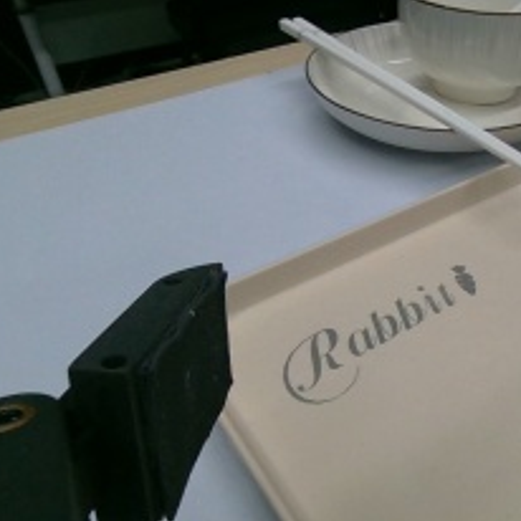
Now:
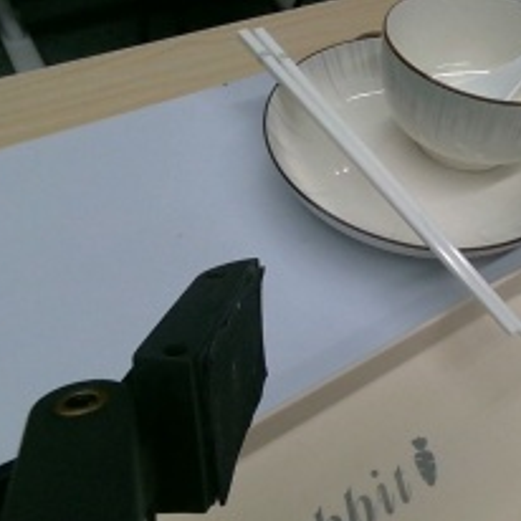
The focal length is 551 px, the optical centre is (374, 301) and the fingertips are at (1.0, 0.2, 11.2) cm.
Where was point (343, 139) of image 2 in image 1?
[373, 67]
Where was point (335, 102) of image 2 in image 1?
[364, 56]
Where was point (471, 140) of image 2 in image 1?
[480, 58]
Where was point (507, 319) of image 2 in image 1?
out of view
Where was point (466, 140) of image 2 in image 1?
[476, 60]
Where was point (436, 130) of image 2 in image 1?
[449, 54]
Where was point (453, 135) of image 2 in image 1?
[465, 56]
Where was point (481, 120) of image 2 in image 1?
[485, 34]
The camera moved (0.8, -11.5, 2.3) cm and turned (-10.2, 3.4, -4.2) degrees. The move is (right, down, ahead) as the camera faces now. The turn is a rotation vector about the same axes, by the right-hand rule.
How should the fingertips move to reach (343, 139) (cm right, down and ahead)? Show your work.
In image 1: (373, 67)
Lens distortion: small
Corrected for the turn = (373, 67) rotated by (10.2, -3.4, 4.2) degrees = (361, -61)
Disparity in y = -61 - 139 = -200 px
Pixels from centre = -61 - 301 = -362 px
Depth = (focal length * move down - pixels from centre * move ahead) / disparity = (551 * (-11.5) - (-362) * 2.3) / (-200) = (-6336.5 - (-832.6)) / (-200) = -5503.9 / (-200) = 27.5 cm
Right of the camera = (x - centre x) * depth / focal length = (343 - 374) * 27.5 / 551 = -1.5 cm
Down from the camera = (y - centre y) * depth / focal length = (139 - 301) * 27.5 / 551 = -8.1 cm
From the fingertips = (right, down, depth) - fingertips = (-1.5, -8.1, 27.5) - (1.0, 0.2, 11.2) = (-2.5, -8.3, 16.3) cm
Between the fingers? no
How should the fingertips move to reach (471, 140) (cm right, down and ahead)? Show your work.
In image 1: (480, 58)
Lens distortion: small
Corrected for the turn = (480, 58) rotated by (10.2, -3.4, 4.2) degrees = (478, -58)
Disparity in y = -58 - 140 = -198 px
Pixels from centre = -58 - 301 = -359 px
Depth = (focal length * move down - pixels from centre * move ahead) / disparity = (551 * (-11.5) - (-359) * 2.3) / (-198) = (-6336.5 - (-825.7)) / (-198) = -5510.8 / (-198) = 27.8 cm
Right of the camera = (x - centre x) * depth / focal length = (471 - 374) * 27.8 / 551 = 4.9 cm
Down from the camera = (y - centre y) * depth / focal length = (140 - 301) * 27.8 / 551 = -8.1 cm
From the fingertips = (right, down, depth) - fingertips = (4.9, -8.1, 27.8) - (1.0, 0.2, 11.2) = (3.9, -8.3, 16.6) cm
Between the fingers? no
